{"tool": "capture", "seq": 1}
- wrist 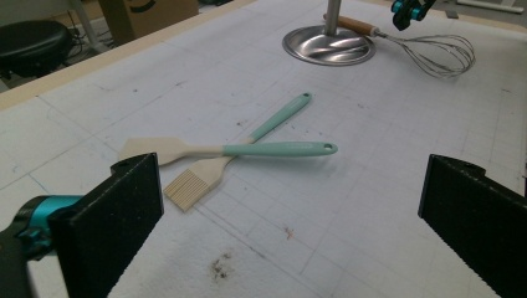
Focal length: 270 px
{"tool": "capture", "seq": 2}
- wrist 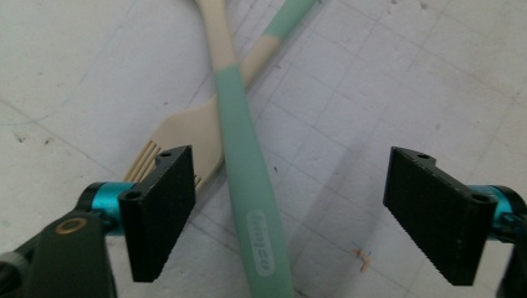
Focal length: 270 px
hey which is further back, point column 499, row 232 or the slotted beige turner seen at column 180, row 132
slotted beige turner seen at column 180, row 132

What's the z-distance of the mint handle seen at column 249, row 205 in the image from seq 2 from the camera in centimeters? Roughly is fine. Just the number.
9

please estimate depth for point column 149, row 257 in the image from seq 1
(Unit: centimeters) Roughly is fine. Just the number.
19

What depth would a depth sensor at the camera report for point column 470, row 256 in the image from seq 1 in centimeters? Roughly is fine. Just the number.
8

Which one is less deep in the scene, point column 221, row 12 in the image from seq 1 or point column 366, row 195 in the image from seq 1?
point column 366, row 195 in the image from seq 1

